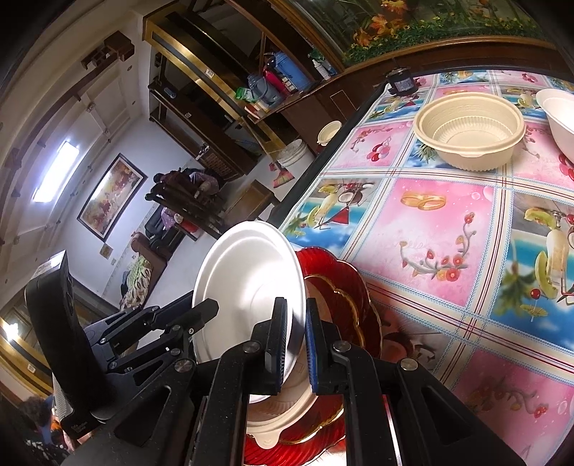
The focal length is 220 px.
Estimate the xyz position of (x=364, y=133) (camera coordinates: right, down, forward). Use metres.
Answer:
(0.133, -0.213, 0.360)

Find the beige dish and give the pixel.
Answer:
(283, 411)

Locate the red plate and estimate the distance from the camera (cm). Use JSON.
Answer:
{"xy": [344, 287], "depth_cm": 16.8}

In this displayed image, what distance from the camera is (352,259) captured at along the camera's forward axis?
0.223 meters

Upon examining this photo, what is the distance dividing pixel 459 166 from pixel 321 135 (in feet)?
3.113

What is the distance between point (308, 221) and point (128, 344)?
0.268 meters

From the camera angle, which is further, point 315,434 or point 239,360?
point 315,434

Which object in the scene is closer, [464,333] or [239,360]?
[239,360]

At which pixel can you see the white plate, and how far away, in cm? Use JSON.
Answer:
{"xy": [246, 287], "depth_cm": 18.8}

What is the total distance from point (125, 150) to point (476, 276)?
212.24 inches

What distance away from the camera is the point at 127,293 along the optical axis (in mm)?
3516

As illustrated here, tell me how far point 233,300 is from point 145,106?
16.264 feet

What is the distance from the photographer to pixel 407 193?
0.721ft

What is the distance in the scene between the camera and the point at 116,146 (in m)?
3.250

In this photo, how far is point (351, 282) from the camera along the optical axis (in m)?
0.158

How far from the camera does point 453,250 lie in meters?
0.151

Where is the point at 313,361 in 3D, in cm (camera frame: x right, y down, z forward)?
(0.8, 4.2, 7.3)

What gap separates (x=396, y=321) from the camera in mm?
155

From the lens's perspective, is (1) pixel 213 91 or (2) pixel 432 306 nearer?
(2) pixel 432 306

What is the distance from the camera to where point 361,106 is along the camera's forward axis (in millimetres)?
445
